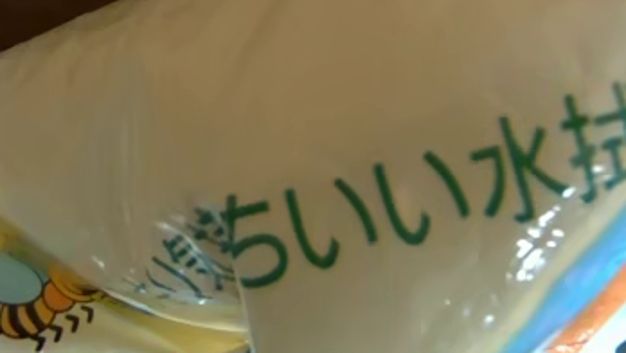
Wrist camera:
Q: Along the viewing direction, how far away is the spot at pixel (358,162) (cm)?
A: Roughly 6.3 centimetres from the viewpoint.
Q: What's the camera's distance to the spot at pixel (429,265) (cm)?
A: 6.3 centimetres.
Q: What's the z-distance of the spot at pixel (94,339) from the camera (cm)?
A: I'd say 8.3 centimetres.
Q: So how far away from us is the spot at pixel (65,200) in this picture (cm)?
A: Depth: 7.6 centimetres.
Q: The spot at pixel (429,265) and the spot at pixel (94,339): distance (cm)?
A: 4.9 centimetres or so.
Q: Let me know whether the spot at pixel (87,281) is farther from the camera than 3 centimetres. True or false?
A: true
